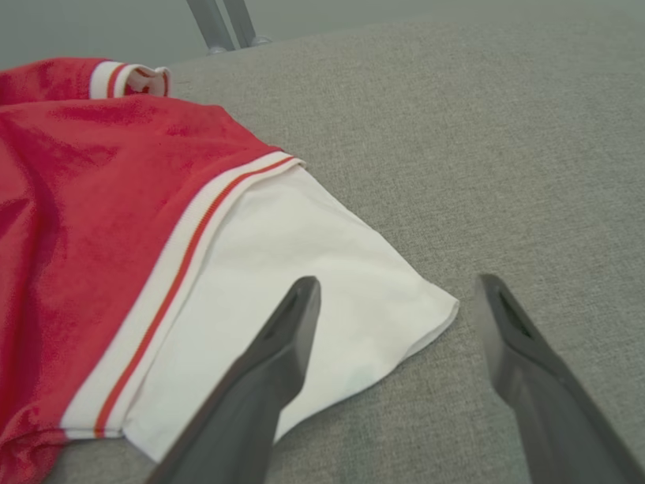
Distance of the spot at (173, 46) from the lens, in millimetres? 631 mm
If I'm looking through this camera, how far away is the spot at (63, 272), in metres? 0.171 m
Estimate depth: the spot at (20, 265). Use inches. 6.6 in
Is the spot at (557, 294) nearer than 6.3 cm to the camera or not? no
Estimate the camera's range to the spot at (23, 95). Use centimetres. 21.8 cm
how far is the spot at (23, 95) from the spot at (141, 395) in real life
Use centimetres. 17.1 cm
